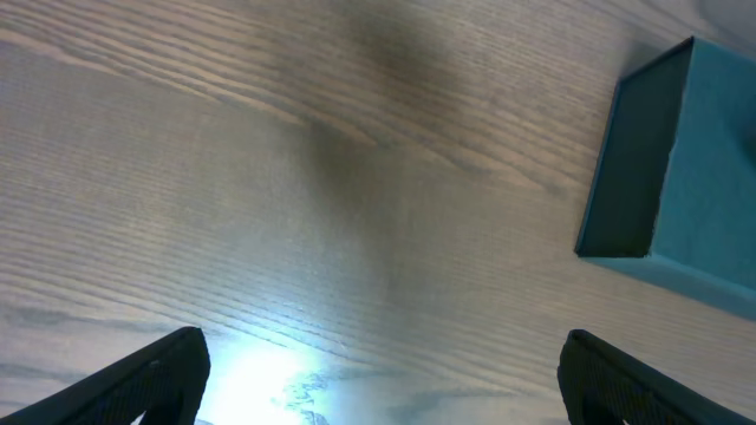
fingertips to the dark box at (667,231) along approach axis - 173 millimetres
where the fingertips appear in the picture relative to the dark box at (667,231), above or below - below
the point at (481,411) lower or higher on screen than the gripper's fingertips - lower
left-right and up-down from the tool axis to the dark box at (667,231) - 210 millimetres to the right, then 62 millimetres down
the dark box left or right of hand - right
